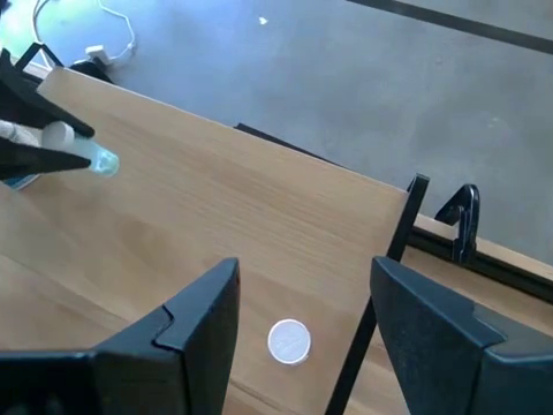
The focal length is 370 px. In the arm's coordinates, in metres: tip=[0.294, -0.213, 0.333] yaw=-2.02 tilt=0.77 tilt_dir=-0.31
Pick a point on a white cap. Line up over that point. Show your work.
White cap: pixel (289, 339)
Going straight down, the gripper lands at: (324, 328)
Gap right in the picture ≈ -0.020 m
Gap up in the picture ≈ -0.012 m
Picture right, in the arm's axes = (cos(yaw), sin(yaw)) = (cos(-2.02), sin(-2.02)) = (-0.434, -0.901)
Picture up, in the arm's axes = (-sin(yaw), cos(yaw)) = (0.901, -0.434)
Move = gap right × picture right + gap up × picture up = -0.020 × (-0.434, -0.901) + (-0.012) × (0.901, -0.434) = (-0.002, 0.023) m
New position = tip + move = (0.294, -0.213) + (-0.002, 0.023) = (0.292, -0.190) m
Length of the move = √((-0.002)² + 0.023²) = 0.023 m
Lined up before moving (within 0.02 m)? 0.023 ≥ 0.02, so no
